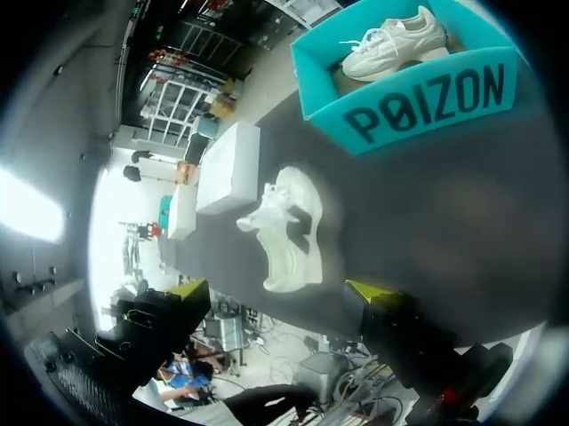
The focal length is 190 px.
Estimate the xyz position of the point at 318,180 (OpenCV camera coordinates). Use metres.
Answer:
(0.094, -0.079, 0.429)

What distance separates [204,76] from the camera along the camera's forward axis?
2509 mm

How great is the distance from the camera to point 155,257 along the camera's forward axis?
3521 millimetres

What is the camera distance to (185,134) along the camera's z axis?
167.11 inches

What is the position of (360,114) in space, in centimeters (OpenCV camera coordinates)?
(12.1, -14.8, 23.1)

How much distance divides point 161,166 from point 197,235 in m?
4.102

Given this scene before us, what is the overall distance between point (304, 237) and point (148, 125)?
554.5 cm

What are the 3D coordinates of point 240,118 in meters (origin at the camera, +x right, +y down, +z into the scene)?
(-0.604, -1.509, 2.645)

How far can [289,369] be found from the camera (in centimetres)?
132.4

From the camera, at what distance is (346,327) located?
0.322 meters

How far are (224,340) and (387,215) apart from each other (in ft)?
6.896

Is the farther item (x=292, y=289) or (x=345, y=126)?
(x=292, y=289)

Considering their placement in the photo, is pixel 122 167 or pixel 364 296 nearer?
pixel 364 296

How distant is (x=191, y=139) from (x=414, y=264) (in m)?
1.846

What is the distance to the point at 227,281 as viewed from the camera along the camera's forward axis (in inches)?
28.63

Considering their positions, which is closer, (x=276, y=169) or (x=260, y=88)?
(x=276, y=169)

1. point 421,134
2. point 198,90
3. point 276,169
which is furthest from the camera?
point 198,90

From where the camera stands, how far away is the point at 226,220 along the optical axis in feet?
2.567

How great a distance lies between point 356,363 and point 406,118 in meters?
1.245

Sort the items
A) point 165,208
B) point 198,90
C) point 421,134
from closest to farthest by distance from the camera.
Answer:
point 421,134, point 165,208, point 198,90

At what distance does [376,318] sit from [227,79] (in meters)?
3.889

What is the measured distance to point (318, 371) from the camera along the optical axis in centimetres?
78.6

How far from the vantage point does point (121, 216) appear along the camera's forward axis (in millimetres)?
3212
